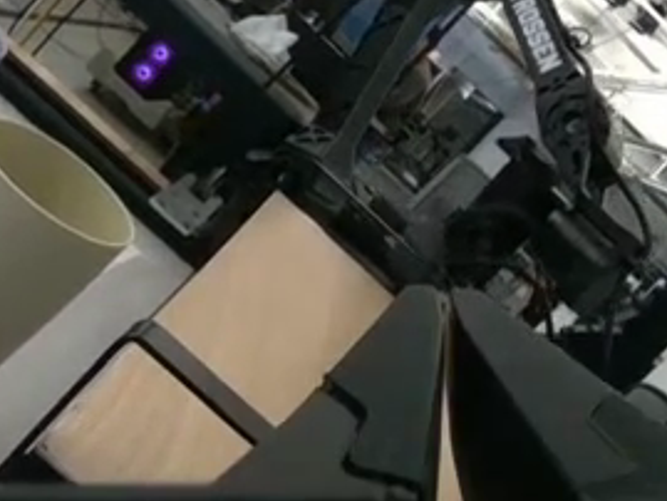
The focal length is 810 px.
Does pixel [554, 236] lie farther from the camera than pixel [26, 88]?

No.

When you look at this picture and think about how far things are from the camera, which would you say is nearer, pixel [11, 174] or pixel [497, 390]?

Pixel [497, 390].

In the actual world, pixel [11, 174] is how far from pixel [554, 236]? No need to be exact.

407 mm.

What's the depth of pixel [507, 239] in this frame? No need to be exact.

634 mm.

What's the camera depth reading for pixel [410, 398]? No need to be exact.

73 mm.

